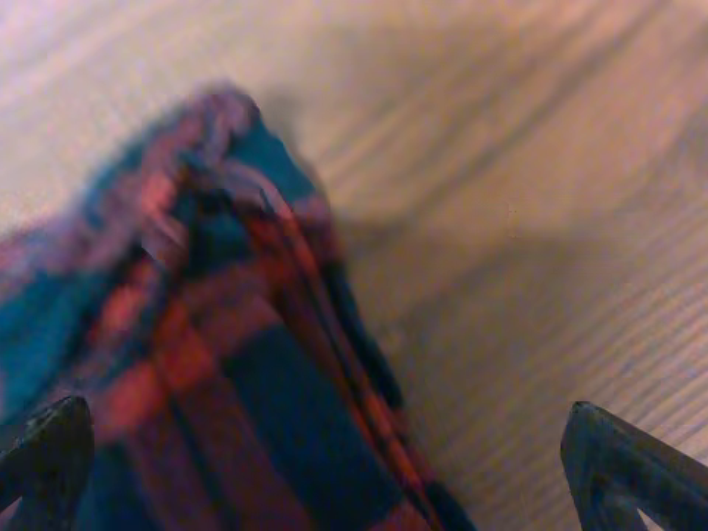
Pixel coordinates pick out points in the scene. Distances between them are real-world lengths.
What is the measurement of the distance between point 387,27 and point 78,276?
152mm

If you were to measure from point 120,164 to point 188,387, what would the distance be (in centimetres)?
6.6

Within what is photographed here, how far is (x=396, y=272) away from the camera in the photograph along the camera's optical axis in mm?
157

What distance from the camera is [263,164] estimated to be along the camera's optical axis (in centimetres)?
15.8

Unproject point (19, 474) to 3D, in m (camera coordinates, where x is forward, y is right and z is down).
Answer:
(0.071, -0.052, 0.033)

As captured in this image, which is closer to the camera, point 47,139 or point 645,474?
point 645,474

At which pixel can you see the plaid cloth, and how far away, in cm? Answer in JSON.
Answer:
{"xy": [154, 368], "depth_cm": 11.7}

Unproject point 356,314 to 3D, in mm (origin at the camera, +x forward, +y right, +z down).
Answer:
(151, 0, 16)

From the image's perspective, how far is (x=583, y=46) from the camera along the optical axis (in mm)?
176

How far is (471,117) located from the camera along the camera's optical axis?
0.174m

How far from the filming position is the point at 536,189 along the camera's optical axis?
159 mm

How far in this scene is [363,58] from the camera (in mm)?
193

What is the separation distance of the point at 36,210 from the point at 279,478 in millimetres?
168

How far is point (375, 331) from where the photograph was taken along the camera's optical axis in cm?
15.0

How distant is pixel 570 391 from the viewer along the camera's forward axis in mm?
135

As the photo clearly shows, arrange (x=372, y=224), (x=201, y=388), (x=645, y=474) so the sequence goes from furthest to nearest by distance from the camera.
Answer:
(x=372, y=224), (x=201, y=388), (x=645, y=474)

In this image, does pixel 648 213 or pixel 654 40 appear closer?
pixel 648 213

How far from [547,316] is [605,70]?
0.093 metres
